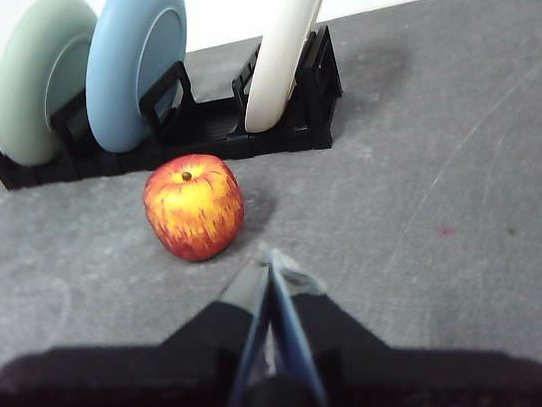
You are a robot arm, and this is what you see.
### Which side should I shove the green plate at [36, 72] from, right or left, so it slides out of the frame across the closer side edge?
right

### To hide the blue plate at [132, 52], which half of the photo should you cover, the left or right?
left

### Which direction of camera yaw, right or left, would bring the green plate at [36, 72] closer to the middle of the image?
left

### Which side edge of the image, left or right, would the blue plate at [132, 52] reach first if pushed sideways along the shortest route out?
left

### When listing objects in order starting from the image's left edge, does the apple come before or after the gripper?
before

